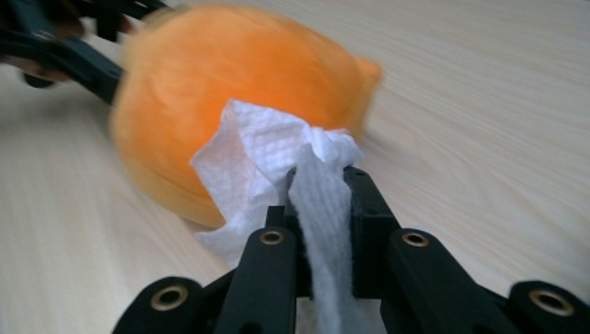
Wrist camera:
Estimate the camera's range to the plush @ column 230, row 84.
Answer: 12.4 centimeters
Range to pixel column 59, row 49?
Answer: 15.3 centimeters
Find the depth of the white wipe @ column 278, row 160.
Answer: 9.3 centimeters
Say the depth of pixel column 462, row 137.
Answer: 21.4 centimeters
